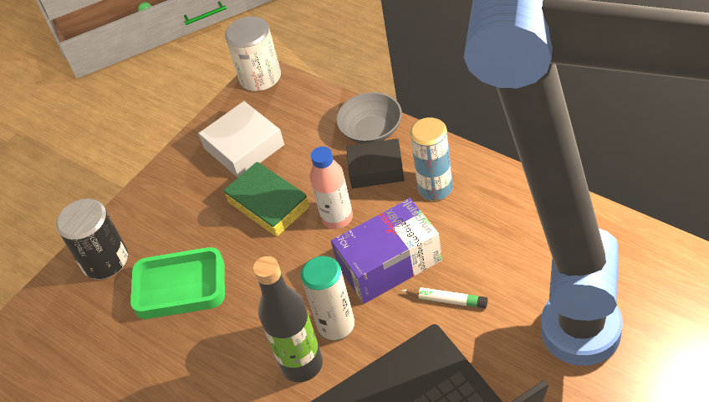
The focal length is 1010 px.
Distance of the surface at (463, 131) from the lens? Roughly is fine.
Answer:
approximately 2.2 m
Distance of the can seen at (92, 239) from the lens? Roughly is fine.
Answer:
approximately 1.5 m
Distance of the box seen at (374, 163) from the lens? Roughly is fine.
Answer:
approximately 1.6 m
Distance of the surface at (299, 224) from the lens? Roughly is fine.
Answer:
approximately 1.5 m
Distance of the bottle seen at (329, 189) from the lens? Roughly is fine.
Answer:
approximately 1.5 m
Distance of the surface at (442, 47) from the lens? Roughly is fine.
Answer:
approximately 2.1 m
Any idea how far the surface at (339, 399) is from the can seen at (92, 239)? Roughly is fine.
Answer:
approximately 0.4 m
